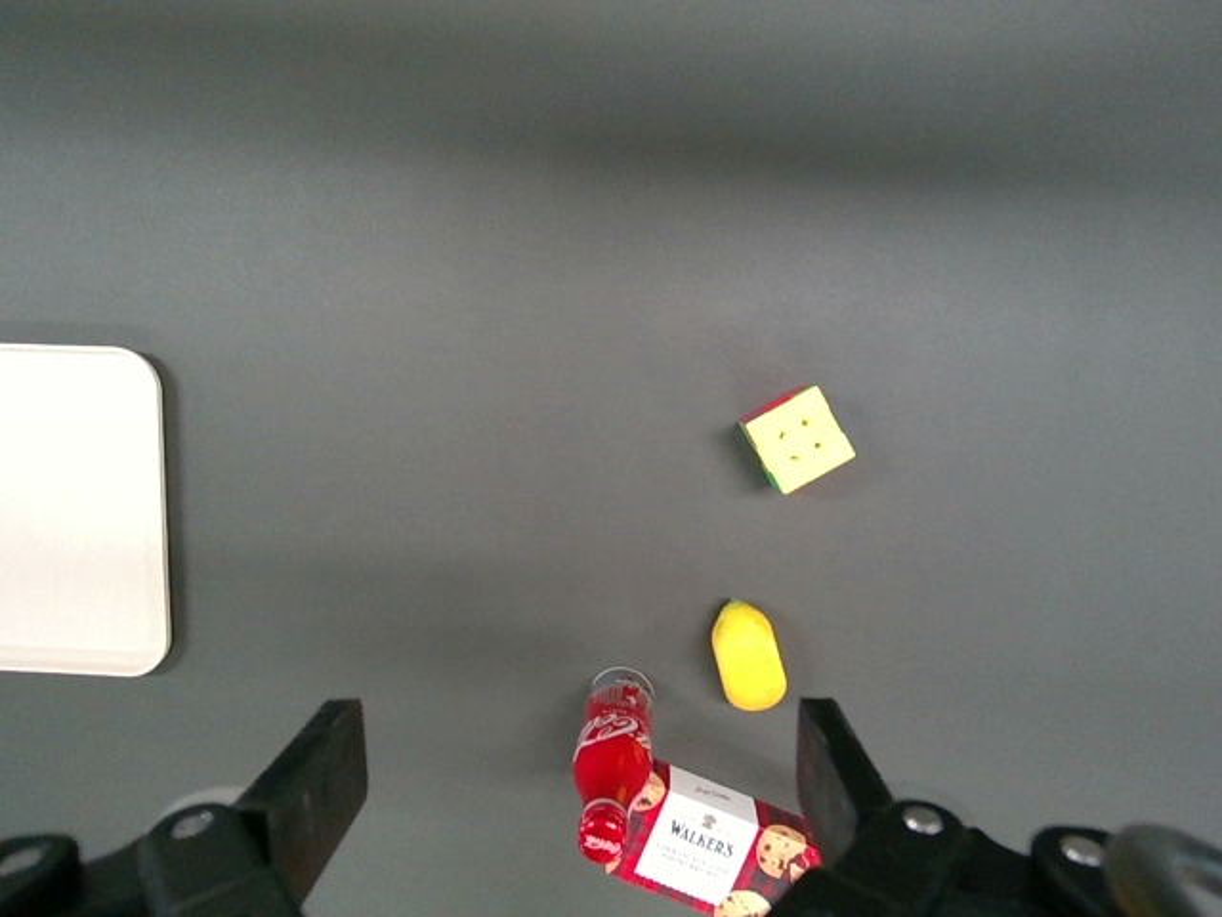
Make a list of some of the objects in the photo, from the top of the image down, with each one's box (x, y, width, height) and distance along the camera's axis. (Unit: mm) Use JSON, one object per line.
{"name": "white tray", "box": [0, 344, 170, 332], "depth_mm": 592}
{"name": "yellow cube", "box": [739, 386, 116, 109], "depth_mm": 508}
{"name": "red soda bottle", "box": [573, 667, 80, 197], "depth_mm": 462}
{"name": "red cookie box", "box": [607, 760, 214, 157], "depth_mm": 559}

